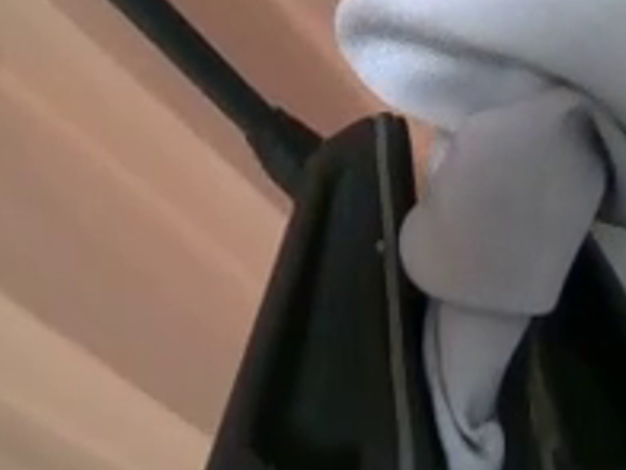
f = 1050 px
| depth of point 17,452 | 80.2 cm. |
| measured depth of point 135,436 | 84.7 cm. |
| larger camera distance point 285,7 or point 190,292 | Point 190,292. |
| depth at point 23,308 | 71.4 cm. |
